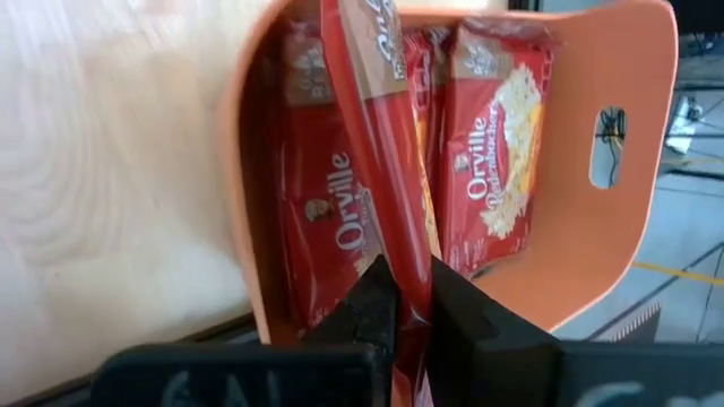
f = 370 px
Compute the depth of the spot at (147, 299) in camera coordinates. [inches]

I'd estimate 8.1 in.

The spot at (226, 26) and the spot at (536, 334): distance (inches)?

Close to 7.9 in.

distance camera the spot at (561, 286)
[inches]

The camera is 9.7 in from the spot at (561, 286).

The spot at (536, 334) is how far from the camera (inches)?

The spot at (536, 334) sits about 2.4 in away.

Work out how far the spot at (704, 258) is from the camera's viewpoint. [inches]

The spot at (704, 258) sits about 133.4 in away.

